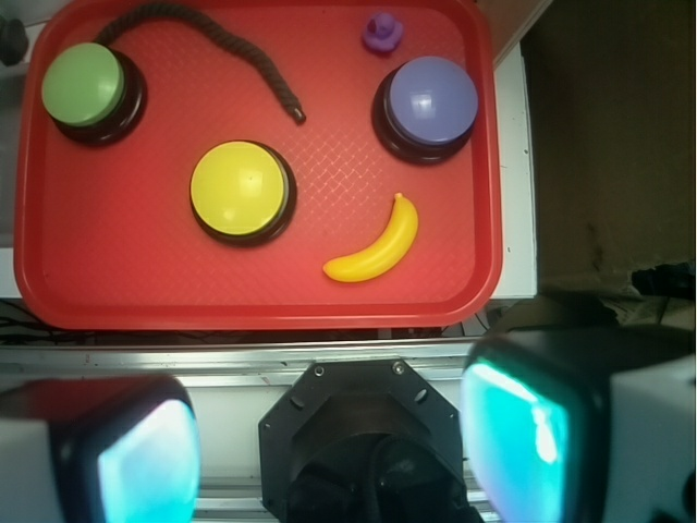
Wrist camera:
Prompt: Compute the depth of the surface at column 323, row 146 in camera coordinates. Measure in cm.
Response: The surface at column 323, row 146 sits about 30.1 cm away.

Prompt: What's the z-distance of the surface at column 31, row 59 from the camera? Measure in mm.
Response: Approximately 286 mm.

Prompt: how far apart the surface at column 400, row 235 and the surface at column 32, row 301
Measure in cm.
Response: approx 30.3 cm

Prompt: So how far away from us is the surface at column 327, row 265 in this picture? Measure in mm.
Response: The camera is 286 mm from the surface at column 327, row 265.

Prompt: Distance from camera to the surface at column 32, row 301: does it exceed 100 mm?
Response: yes

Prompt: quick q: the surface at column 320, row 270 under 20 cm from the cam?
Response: no

